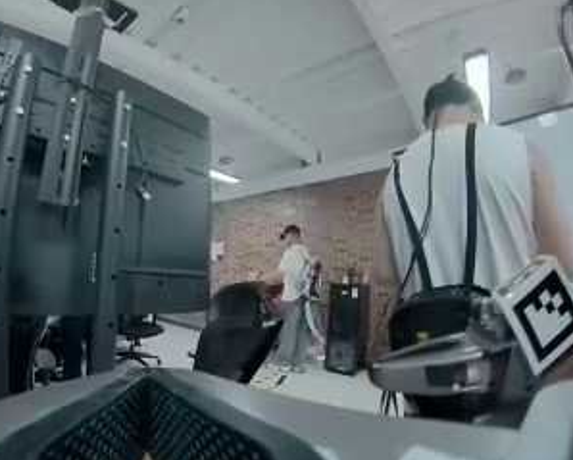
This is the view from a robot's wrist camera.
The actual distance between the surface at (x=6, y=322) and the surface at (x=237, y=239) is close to 4.23 m.
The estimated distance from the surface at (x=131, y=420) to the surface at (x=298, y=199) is 4.38 m.
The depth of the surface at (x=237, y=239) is 4.49 m.
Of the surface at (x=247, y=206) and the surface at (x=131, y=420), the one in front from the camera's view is the surface at (x=131, y=420).
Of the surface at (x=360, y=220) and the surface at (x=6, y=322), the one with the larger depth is the surface at (x=360, y=220).
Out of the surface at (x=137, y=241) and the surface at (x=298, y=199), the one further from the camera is the surface at (x=298, y=199).
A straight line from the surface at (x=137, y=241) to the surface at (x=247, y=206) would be 3.96 m long.
